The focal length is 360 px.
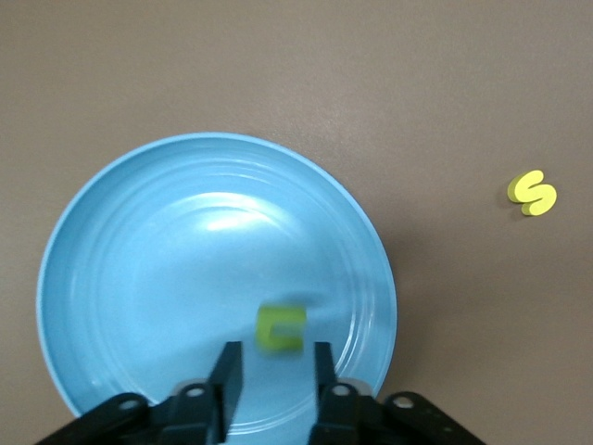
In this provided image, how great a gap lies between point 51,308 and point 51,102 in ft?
0.401

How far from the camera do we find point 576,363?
216 millimetres

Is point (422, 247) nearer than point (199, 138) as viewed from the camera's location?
No

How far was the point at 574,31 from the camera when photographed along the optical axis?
0.202m

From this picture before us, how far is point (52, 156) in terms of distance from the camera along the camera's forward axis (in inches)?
8.56

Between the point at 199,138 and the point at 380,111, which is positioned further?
the point at 380,111

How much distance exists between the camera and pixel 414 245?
0.703 ft

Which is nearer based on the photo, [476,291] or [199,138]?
[199,138]

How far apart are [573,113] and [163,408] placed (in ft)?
0.832

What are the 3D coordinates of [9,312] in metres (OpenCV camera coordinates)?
(-0.184, 0.055, 0.226)

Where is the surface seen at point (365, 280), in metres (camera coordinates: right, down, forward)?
(0.037, 0.030, 0.202)

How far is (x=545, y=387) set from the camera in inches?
8.58

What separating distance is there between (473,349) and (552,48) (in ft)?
0.595

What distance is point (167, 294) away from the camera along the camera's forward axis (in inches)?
8.46

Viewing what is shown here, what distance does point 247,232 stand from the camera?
0.211m

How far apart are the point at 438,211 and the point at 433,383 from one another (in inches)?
4.17

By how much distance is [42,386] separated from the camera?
0.752 feet

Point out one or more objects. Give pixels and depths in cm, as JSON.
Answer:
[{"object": "blue plate", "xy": [168, 241], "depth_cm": 21.3}]
